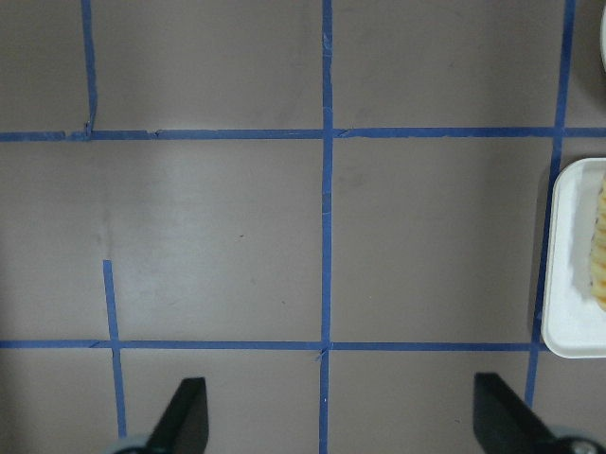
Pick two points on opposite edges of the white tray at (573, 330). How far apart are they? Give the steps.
Real size ≈ 21.9 cm
Edge pixels: (573, 164), (573, 357)
Size in the image = 357 - 164 = 193 px
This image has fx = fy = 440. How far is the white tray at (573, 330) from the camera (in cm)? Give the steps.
Depth = focal length × real size / size in the image = 440 × 21.9 / 193 = 49.9 cm
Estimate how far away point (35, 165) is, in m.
0.470
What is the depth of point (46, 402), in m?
0.528
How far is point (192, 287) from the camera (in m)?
0.494
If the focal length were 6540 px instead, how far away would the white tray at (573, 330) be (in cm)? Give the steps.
Depth = focal length × real size / size in the image = 6540 × 21.9 / 193 = 742.1 cm
